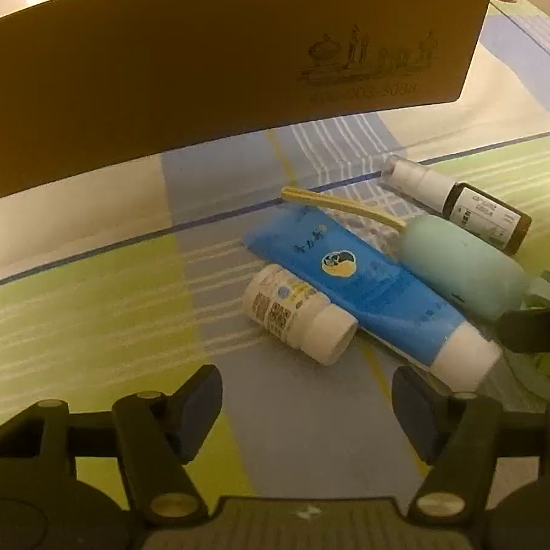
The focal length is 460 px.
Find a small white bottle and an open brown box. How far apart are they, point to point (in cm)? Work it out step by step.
Small white bottle: at (298, 314), depth ≈ 19.1 cm
Open brown box: at (197, 72), depth ≈ 23.0 cm
Offset across the image ≈ 13.9 cm
Depth offset = 23.0 − 19.1 = 3.9 cm
Straight-line distance = √(offset across the image² + depth offset²) = √(13.9² + 3.9²) = 14.4 cm
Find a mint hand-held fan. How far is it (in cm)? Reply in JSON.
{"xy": [466, 261], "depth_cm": 20.7}
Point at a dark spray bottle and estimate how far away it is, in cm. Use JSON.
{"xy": [466, 203], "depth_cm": 23.5}
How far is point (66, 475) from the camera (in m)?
0.062
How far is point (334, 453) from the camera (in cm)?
18.1
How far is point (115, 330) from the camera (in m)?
0.208
